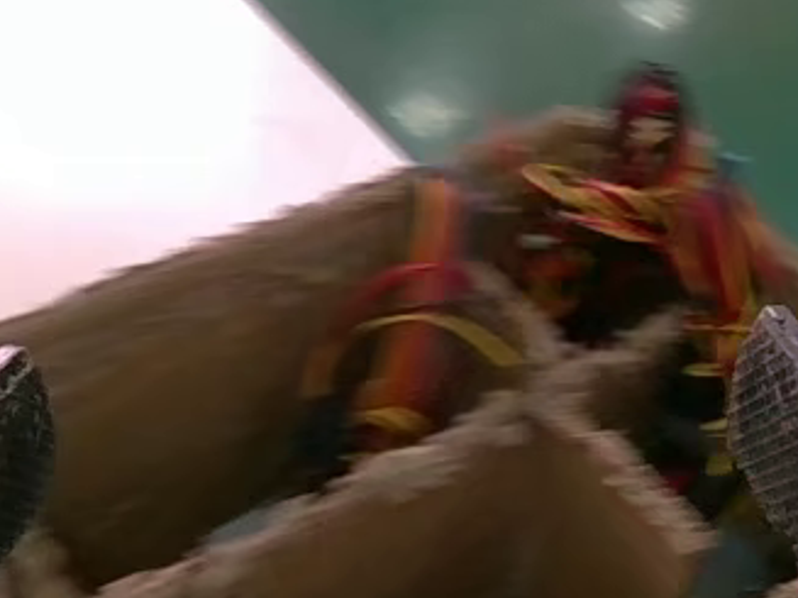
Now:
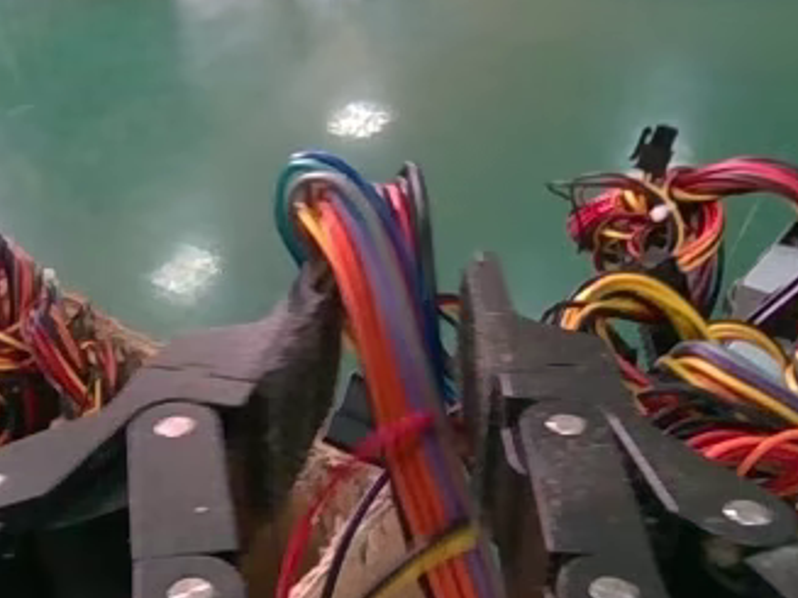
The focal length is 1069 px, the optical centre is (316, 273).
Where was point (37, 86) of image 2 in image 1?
out of view
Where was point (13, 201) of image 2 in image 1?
out of view
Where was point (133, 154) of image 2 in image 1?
out of view
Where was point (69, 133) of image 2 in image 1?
out of view
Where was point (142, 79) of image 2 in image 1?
out of view
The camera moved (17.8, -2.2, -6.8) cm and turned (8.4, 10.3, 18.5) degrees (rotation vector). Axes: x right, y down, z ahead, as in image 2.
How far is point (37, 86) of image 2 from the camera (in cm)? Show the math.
Same point in image 1: out of view, so can't triangulate
Depth: about 307.8 cm
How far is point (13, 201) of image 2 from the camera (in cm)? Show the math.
Same point in image 1: out of view, so can't triangulate
Depth: about 258.8 cm
